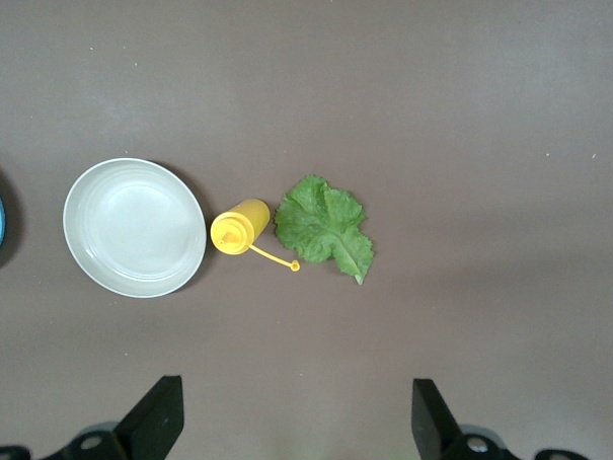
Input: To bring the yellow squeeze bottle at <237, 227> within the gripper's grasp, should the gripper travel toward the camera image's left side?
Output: yes
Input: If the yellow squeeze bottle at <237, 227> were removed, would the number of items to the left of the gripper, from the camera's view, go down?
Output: yes
